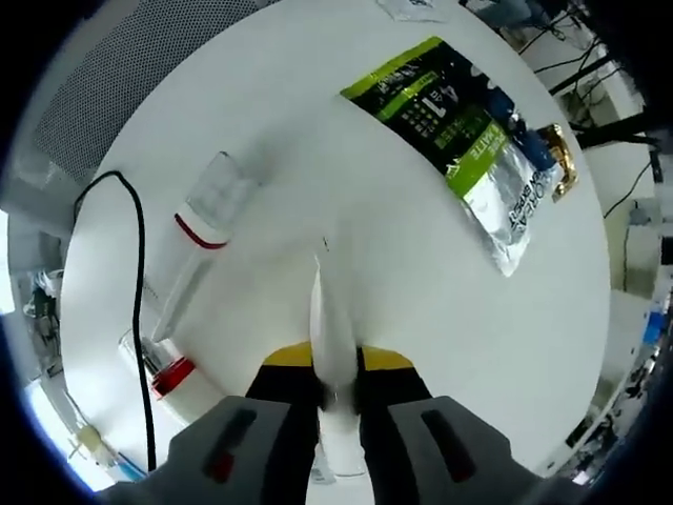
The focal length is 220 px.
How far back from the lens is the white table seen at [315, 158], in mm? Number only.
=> 112
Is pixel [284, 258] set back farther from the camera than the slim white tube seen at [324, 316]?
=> Yes.
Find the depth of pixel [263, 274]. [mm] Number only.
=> 117
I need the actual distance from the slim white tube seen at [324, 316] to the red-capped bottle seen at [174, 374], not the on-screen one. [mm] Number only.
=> 118
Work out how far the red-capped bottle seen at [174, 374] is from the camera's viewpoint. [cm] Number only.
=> 10.0
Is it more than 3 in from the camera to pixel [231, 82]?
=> Yes.
